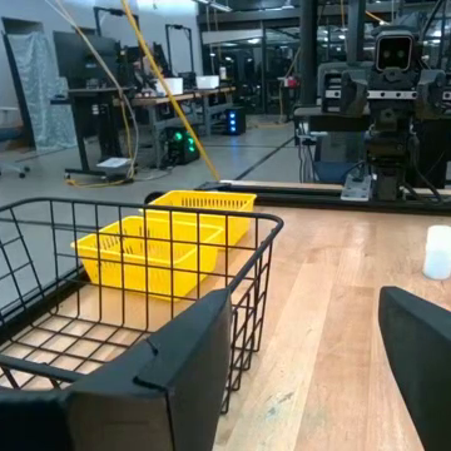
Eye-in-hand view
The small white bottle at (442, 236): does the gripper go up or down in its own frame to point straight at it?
It's down.

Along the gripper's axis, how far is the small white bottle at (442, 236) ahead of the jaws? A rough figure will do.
Approximately 0.37 metres.

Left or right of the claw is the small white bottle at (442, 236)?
Easy: right.

